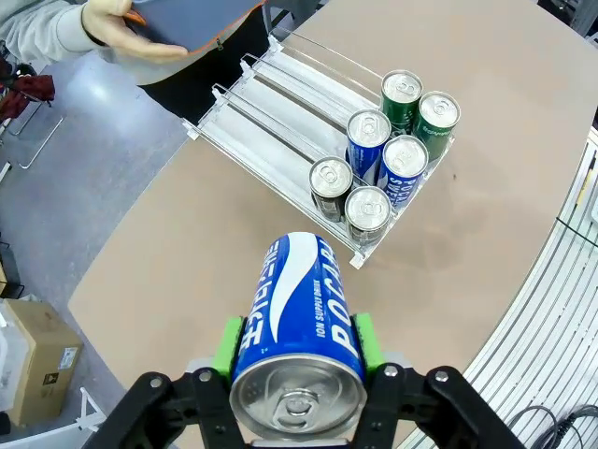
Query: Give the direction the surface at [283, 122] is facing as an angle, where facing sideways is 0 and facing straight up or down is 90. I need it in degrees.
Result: 90 degrees
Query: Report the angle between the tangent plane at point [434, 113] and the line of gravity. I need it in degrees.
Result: 86 degrees
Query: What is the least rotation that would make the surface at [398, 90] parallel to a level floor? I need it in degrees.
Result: 3 degrees
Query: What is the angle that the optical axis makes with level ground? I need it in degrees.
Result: 74 degrees
